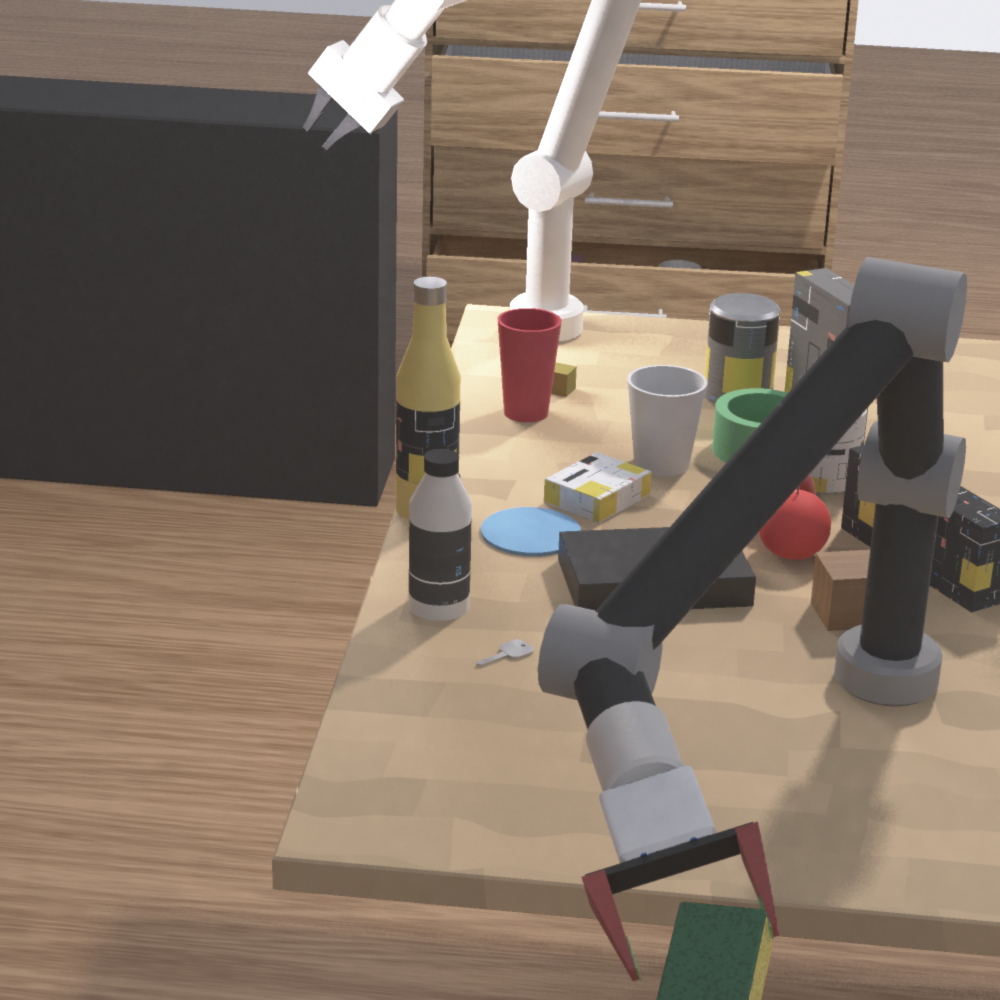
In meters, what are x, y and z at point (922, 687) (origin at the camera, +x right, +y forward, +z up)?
(0.348, 1.824, -0.154)

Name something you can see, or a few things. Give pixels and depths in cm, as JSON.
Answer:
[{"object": "coaster", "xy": [526, 530], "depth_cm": 208.7}, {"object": "bottle", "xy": [425, 391], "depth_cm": 204.5}]

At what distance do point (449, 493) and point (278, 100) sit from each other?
1.75 meters

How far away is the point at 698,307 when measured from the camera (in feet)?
12.37

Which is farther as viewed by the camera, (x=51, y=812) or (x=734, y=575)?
(x=51, y=812)

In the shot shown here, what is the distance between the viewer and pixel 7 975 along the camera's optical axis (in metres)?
2.55

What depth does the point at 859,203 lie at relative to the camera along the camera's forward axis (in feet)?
16.84

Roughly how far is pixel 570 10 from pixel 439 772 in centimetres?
219.8

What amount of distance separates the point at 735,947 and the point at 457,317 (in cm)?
251.6

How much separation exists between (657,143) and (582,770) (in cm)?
212.7

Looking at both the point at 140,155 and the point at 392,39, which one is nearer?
the point at 392,39

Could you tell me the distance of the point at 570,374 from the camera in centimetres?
237.7

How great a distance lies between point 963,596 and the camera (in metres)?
1.98

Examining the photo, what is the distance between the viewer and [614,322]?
2.58 metres

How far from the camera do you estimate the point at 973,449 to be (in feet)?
7.51

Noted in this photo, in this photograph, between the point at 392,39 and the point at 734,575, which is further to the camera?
the point at 392,39

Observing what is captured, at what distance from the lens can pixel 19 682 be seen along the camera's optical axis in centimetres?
312.8

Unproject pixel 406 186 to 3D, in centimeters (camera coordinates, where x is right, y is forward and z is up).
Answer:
(-21.7, 515.0, 72.8)
